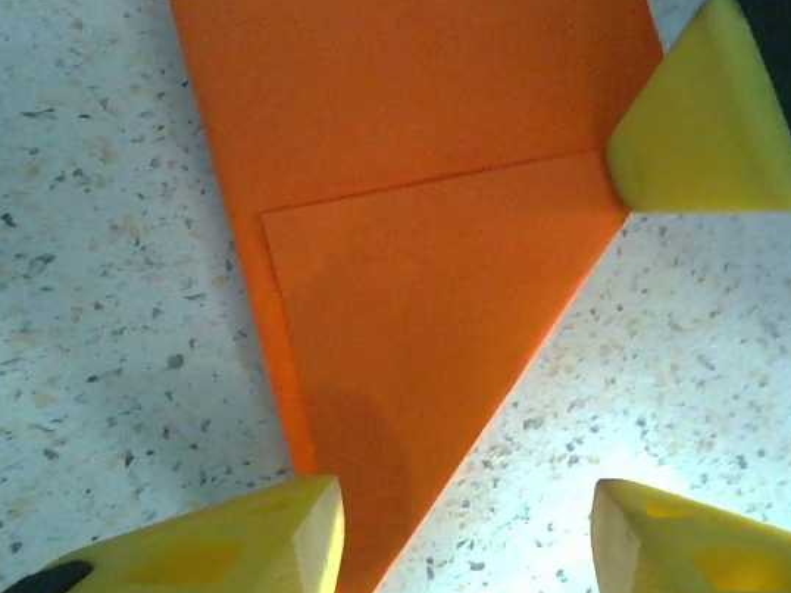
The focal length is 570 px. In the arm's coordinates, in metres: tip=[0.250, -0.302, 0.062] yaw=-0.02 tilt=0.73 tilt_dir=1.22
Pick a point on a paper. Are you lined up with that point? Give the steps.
Paper: at (416, 242)
Going straight down, the gripper lands at: (423, 485)
Gap right in the picture ~ -0.005 m
Gap up in the picture ~ 0.052 m
Picture right, in the arm's axes = (cos(yaw), sin(yaw)) = (cos(-0.02), sin(-0.02)) = (1.000, -0.020)
Picture up, in the arm's axes = (-sin(yaw), cos(yaw)) = (0.020, 1.000)
Move = gap right * picture right + gap up * picture up = -0.005 * (1.000, -0.020) + 0.052 * (0.020, 1.000) = (-0.004, 0.052) m
Goal = tip + move = (0.250, -0.302) + (-0.004, 0.052) = (0.246, -0.250) m
Length of the move = sqrt((-0.004)**2 + 0.052**2) = 0.052 m
Lined up (within 0.02 m)? 0.052 >= 0.02, so no
